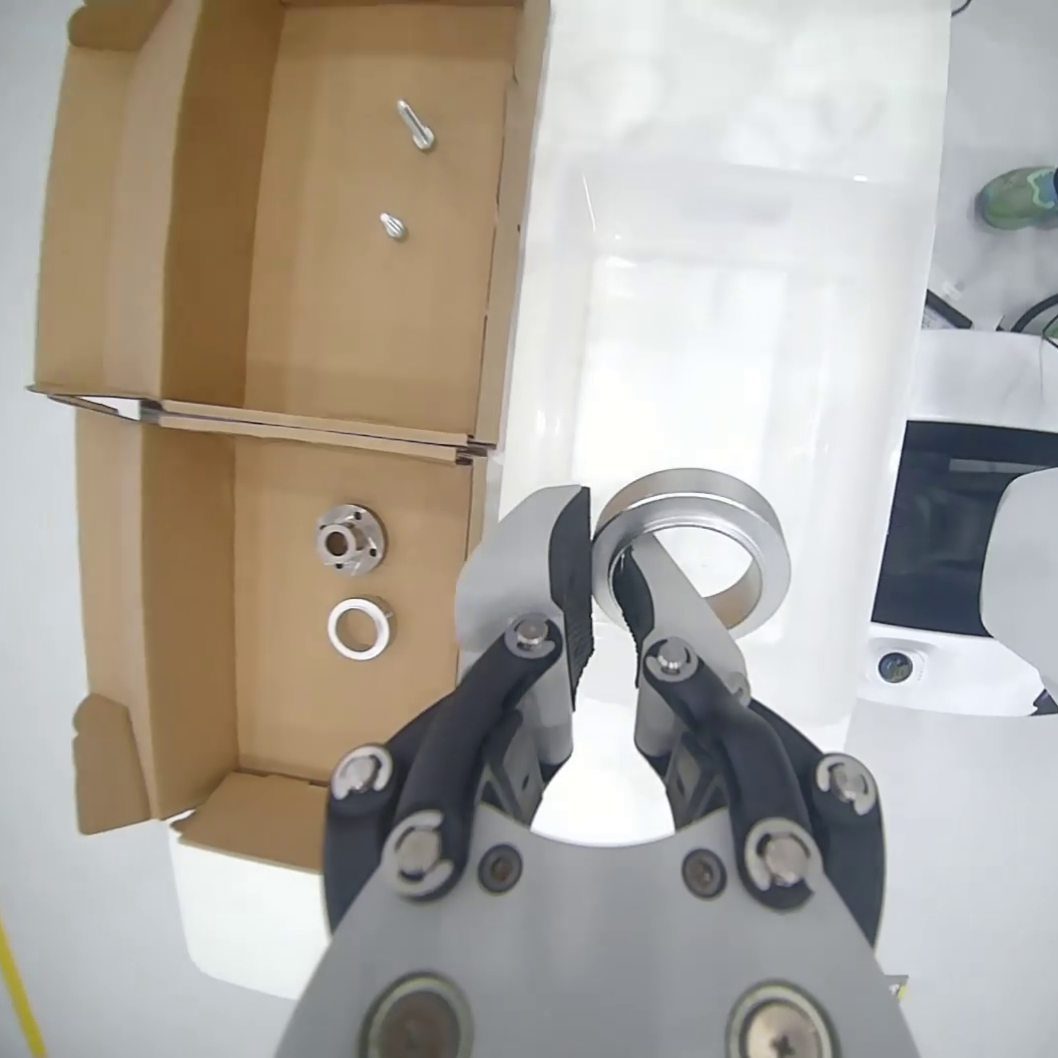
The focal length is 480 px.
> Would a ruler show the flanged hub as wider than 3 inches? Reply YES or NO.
NO.
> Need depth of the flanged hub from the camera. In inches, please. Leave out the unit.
14
